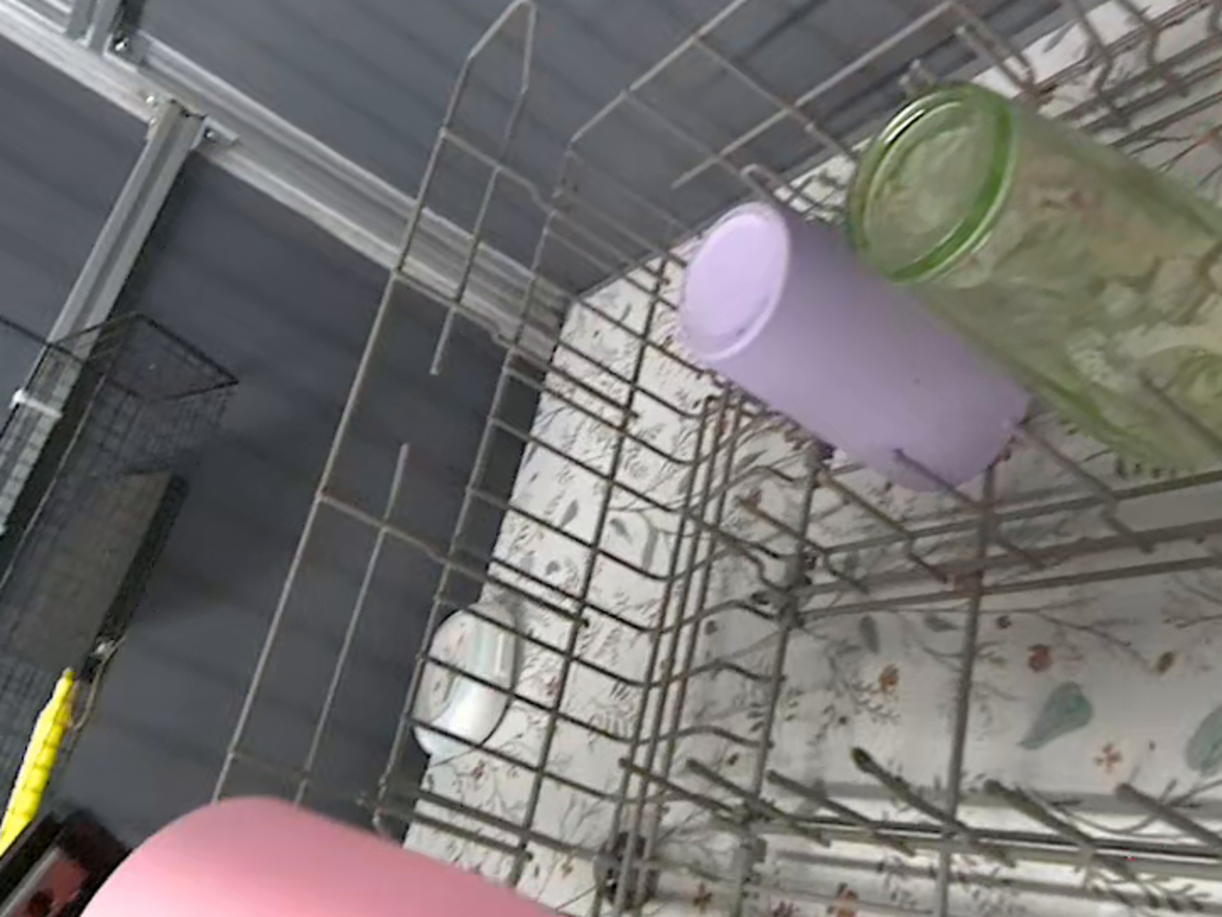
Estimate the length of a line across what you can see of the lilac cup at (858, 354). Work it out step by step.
Real size ≈ 14.4 cm
Endpoints: (698, 253), (1003, 446)
Apparent size = √((1003 - 698)² + (446 - 253)²) = 361 px
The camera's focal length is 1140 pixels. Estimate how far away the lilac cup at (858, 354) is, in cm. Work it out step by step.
Depth = focal length · real size / apparent size = 1140 · 14.4 / 361 = 45.5 cm
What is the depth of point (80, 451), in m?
0.862
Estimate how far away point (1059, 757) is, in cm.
42.6
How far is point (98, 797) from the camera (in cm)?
83.8
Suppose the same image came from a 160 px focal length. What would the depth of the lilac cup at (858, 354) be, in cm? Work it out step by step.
Depth = focal length · real size / apparent size = 160 · 14.4 / 361 = 6.4 cm
